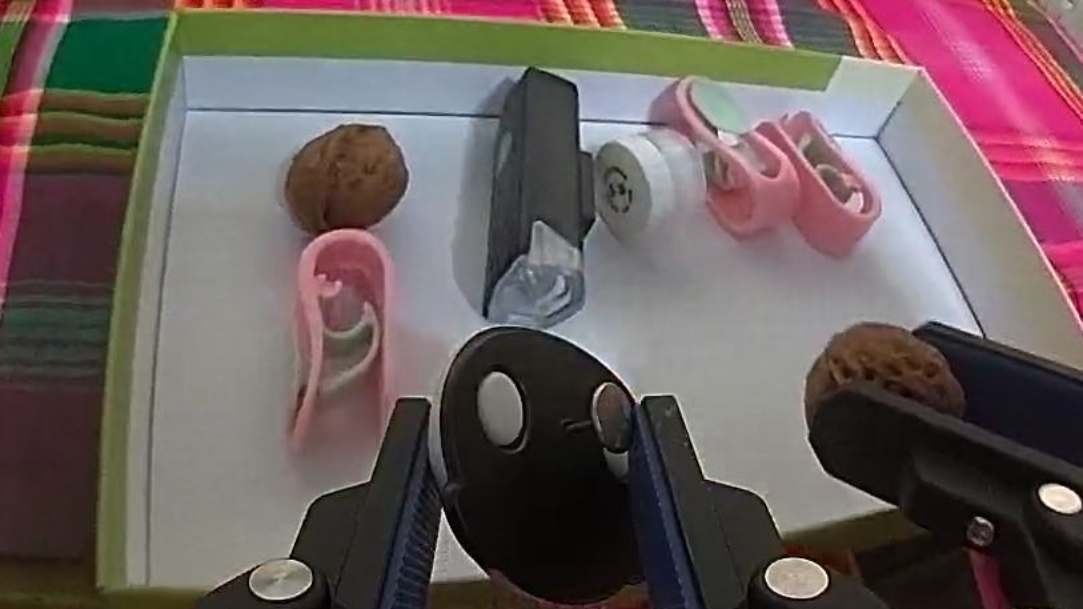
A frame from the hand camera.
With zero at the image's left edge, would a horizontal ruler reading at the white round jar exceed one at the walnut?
yes
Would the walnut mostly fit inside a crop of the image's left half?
yes
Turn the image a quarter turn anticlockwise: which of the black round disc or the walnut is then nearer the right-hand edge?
the black round disc
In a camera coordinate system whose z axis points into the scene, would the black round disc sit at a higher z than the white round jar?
no
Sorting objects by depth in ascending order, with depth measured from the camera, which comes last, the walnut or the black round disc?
the walnut
